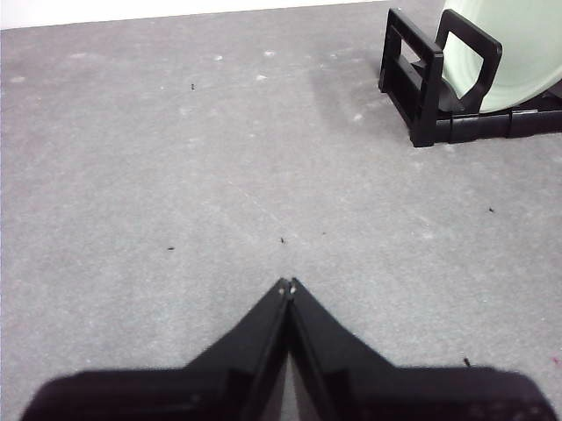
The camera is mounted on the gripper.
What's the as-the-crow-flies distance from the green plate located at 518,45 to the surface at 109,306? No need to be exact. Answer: Just about 14 inches.
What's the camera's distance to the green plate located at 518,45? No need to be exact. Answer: The depth is 13 inches.
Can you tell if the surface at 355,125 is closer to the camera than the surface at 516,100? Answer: nope
